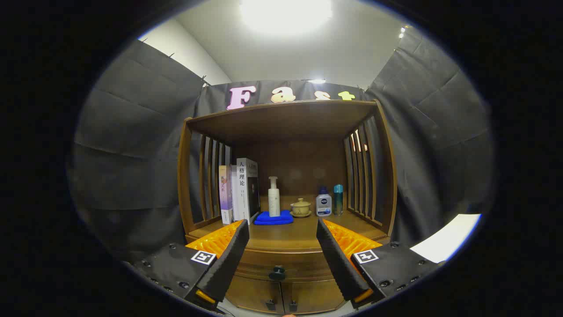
**Which one is deeper in the image, the big brown wooden cabinet located at (286,185) or the white pump bottle located at (273,197)?**
the big brown wooden cabinet

**Which one is deeper in the image, the small cup located at (301,208) or the shut wooden drawer located at (281,266)?**
the small cup

**Which one is deeper in the image, the spot at (352,156) or the spot at (361,143)?**
the spot at (352,156)

**Which one is deeper in the image, the folded blue cloth located at (267,220) or the spot at (338,76)?**
the spot at (338,76)

**Which one is deeper in the image, the spot at (202,77) or the spot at (356,143)?**
the spot at (202,77)

**depth from camera for the spot at (180,205)
Use m.**
0.308 m

